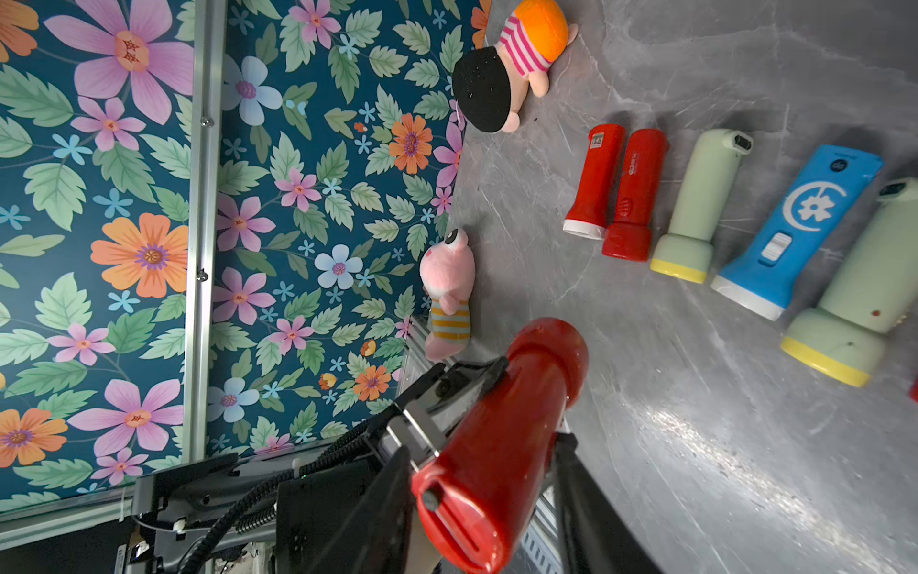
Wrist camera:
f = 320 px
The TCP must translate sideways to align with the red flashlight at pixel (x=626, y=244), by 14.7 centimetres to the right.
Ignoring sideways offset, the red flashlight at pixel (x=626, y=244) is ahead of the fingertips along the gripper's pointing direction by 23.5 centimetres.
